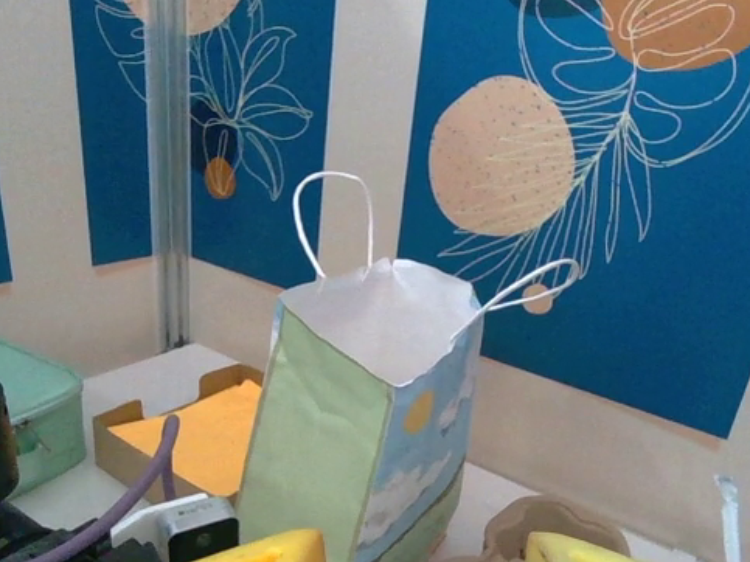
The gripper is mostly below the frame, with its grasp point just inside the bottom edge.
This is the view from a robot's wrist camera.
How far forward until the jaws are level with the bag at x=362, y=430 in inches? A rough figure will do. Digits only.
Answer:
9
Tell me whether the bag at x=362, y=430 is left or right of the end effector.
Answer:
left
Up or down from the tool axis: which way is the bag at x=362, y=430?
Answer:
down
